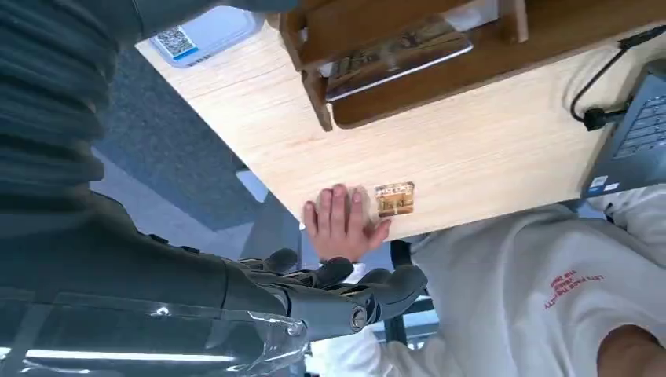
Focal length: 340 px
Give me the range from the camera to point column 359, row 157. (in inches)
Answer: 16.7in
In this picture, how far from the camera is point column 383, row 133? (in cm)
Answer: 39.0cm
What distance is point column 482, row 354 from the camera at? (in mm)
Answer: 590mm
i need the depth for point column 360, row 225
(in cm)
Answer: 49.6cm
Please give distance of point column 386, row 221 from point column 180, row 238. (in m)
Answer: 1.860m
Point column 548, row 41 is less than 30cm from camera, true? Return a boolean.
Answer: true
